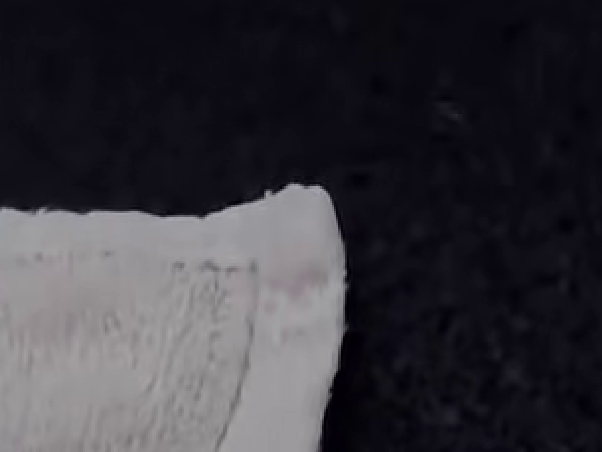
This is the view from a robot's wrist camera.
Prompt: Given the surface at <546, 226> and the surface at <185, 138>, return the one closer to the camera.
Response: the surface at <546, 226>

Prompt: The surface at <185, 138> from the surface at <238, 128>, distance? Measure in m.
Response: approximately 0.009m

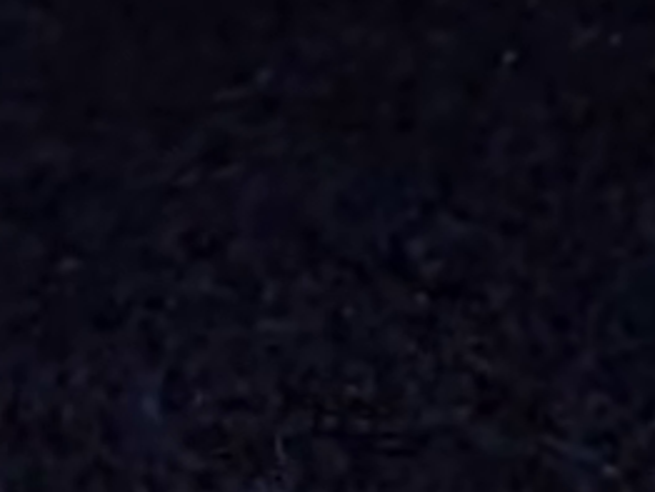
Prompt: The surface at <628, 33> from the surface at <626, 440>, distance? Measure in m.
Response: approximately 0.051m

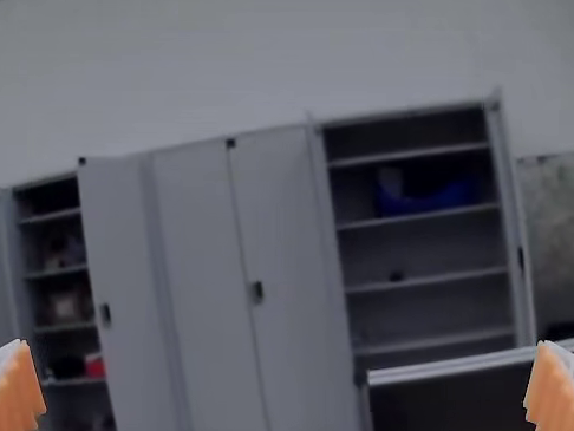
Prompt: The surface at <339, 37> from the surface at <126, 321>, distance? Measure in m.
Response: approximately 2.035m

